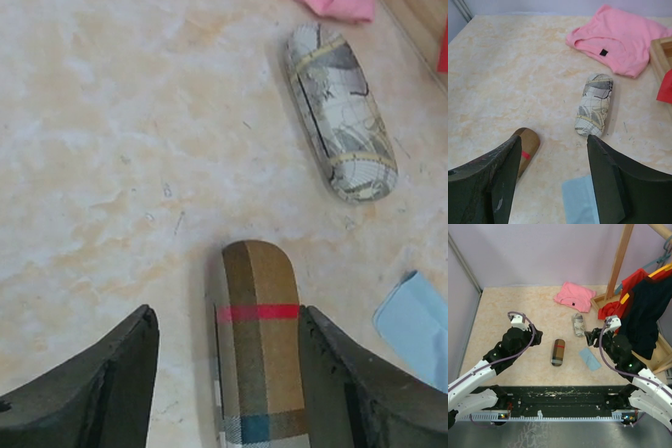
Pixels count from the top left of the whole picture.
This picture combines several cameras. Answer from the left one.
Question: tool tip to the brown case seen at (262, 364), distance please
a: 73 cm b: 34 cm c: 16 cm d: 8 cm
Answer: c

